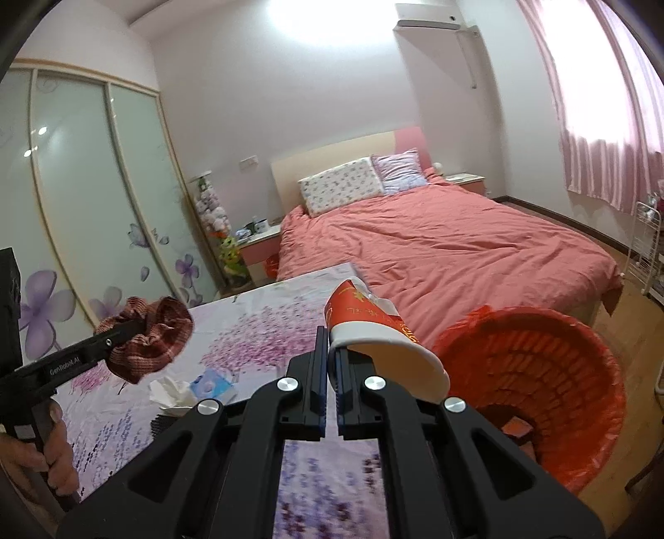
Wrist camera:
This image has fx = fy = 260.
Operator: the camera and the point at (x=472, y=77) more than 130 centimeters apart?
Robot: yes
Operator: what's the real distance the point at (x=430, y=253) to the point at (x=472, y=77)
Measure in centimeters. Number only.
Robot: 254.9
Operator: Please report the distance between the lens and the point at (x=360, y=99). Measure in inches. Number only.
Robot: 79.5
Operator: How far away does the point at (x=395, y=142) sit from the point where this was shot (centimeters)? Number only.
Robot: 214.8
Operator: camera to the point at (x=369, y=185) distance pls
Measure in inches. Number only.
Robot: 81.9
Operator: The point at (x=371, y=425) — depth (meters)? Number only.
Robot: 0.064
